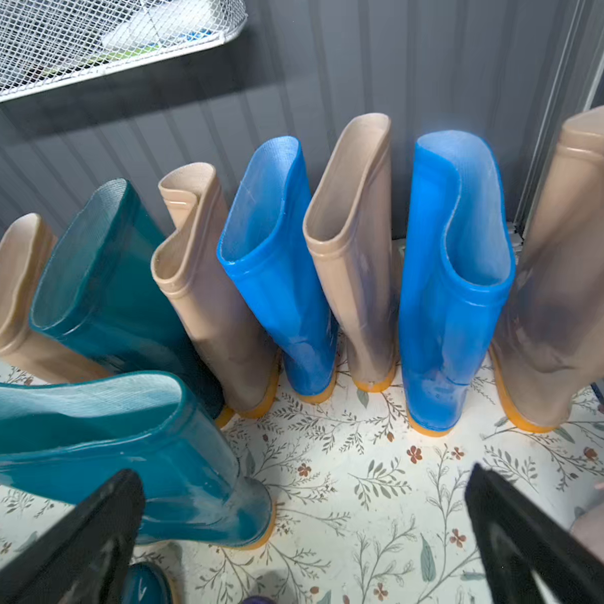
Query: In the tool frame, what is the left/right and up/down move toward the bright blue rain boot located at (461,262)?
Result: right 9 cm; up 1 cm
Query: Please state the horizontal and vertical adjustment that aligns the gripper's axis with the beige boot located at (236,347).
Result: left 8 cm; down 11 cm
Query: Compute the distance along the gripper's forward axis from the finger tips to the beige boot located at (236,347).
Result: 22 cm
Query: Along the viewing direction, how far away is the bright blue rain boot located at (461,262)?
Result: 20 cm
